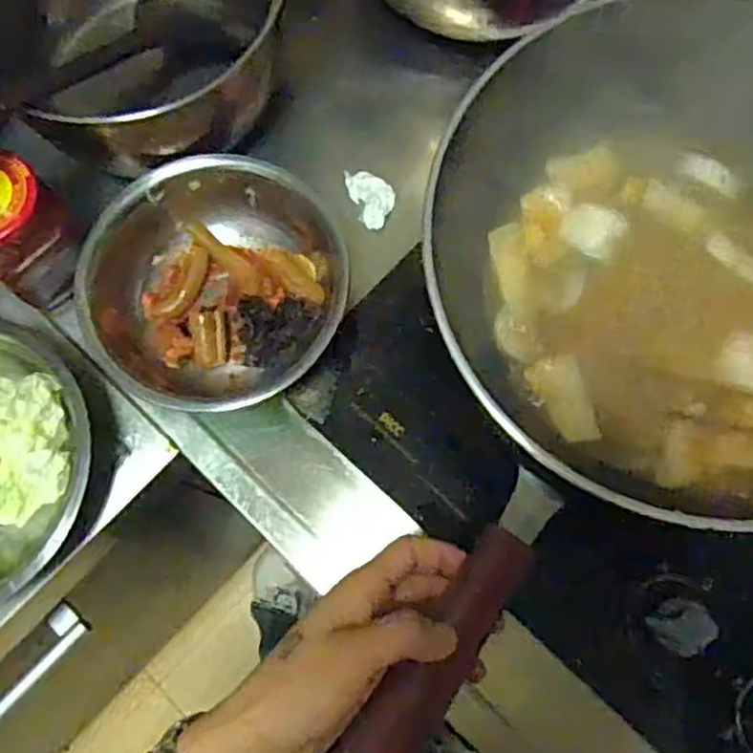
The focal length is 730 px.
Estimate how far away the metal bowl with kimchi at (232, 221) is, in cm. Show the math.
Endpoints: (74, 283), (348, 283)
Physical size ≈ 20.0 cm
Size in pixels = 348 - 74 = 274 px
Distance from the camera = focal length * physical size / size in pixels = 730 * 20.0 / 274 = 53.3 cm
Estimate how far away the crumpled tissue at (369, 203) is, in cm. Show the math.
Endpoints: (347, 171), (376, 231)
Physical size ≈ 5.3 cm
Size in pixels = sqrt((376 - 347)^2 + (231 - 171)^2) = 67 px
Distance from the camera = focal length * physical size / size in pixels = 730 * 5.3 / 67 = 57.7 cm
